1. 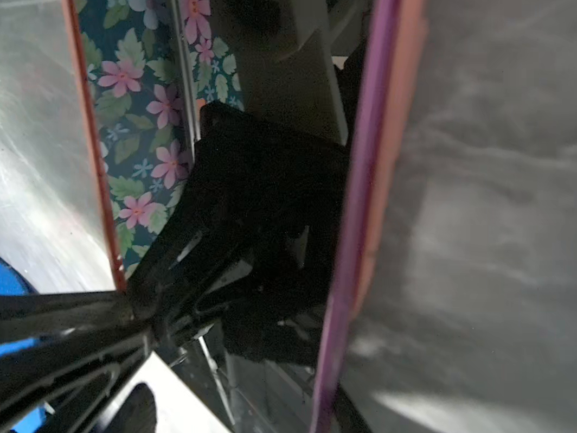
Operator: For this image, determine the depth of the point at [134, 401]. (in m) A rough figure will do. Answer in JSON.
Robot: {"estimate_m": 0.08}
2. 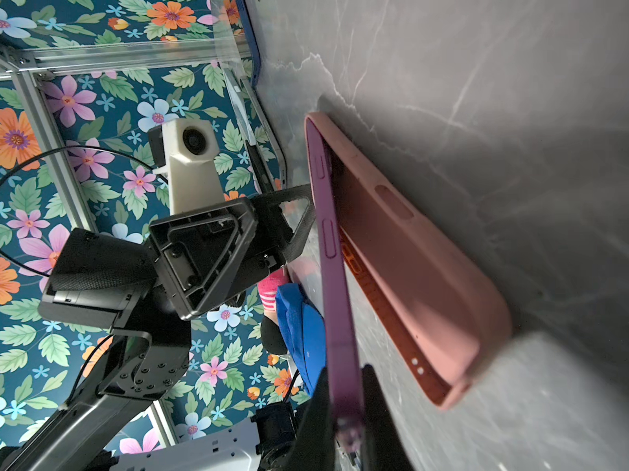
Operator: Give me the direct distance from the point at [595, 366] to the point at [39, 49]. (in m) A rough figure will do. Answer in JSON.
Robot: {"estimate_m": 0.92}
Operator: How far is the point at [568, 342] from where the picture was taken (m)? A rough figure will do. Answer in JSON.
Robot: {"estimate_m": 0.06}
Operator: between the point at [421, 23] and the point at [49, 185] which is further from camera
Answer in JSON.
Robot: {"estimate": "point at [49, 185]"}
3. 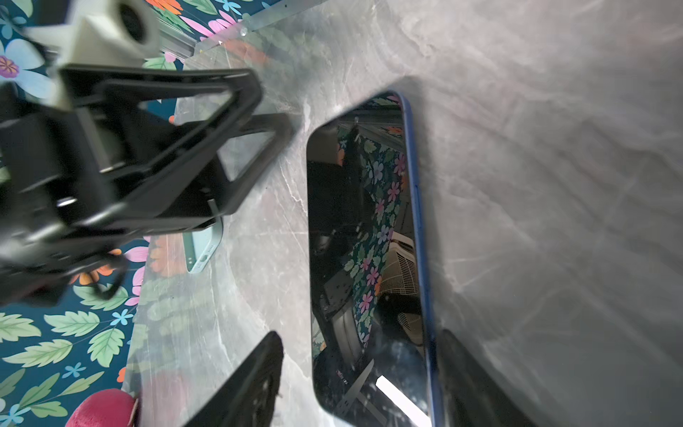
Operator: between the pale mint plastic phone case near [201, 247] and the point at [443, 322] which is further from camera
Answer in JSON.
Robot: {"estimate": "pale mint plastic phone case near [201, 247]"}
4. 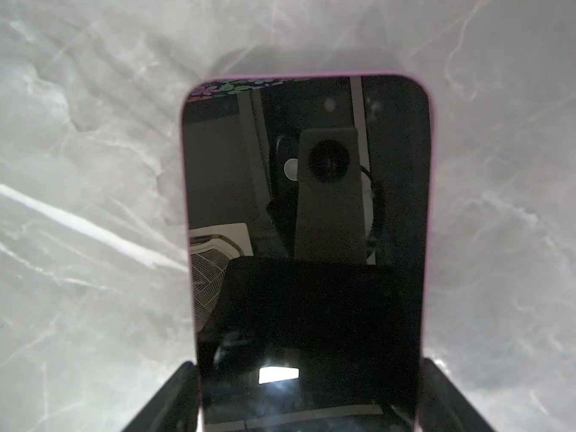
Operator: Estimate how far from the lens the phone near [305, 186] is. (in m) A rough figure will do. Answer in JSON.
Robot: {"estimate_m": 0.09}
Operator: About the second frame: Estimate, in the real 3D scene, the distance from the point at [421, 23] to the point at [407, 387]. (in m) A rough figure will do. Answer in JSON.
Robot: {"estimate_m": 0.18}
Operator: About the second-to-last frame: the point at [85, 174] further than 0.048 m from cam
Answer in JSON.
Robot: {"estimate": true}
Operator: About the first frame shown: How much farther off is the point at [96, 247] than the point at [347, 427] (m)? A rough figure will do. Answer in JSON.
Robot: {"estimate_m": 0.06}
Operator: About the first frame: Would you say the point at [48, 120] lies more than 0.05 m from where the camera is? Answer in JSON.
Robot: {"estimate": true}
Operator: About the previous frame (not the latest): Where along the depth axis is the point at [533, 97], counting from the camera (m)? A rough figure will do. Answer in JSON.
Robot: {"estimate_m": 0.09}
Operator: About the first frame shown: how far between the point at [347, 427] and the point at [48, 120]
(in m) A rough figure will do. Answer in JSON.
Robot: {"estimate_m": 0.13}
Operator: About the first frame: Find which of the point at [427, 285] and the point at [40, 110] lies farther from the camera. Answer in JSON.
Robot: {"estimate": "point at [40, 110]"}
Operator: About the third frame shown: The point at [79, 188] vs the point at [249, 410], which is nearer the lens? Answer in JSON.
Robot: {"estimate": "point at [249, 410]"}
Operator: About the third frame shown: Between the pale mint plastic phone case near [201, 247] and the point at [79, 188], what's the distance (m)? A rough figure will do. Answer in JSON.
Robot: {"estimate_m": 0.16}
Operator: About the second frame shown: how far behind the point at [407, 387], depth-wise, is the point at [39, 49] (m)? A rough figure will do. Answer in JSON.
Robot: {"estimate_m": 0.43}
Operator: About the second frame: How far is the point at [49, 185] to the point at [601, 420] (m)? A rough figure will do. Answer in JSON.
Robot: {"estimate_m": 0.90}
